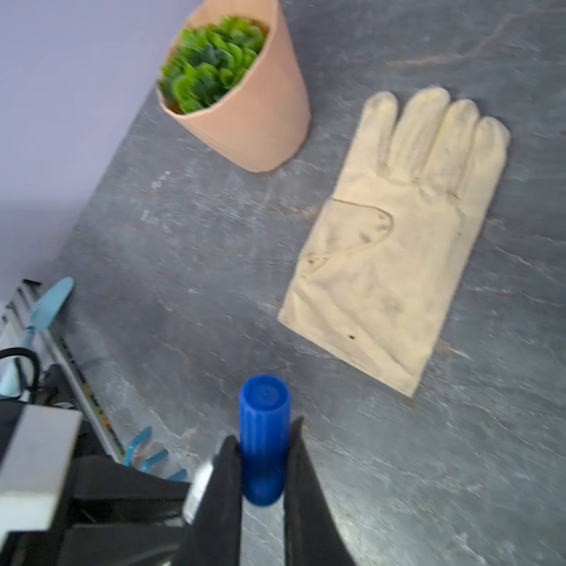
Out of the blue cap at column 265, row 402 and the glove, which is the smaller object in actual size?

blue cap

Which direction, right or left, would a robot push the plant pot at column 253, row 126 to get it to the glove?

right

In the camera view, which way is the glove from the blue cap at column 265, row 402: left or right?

right

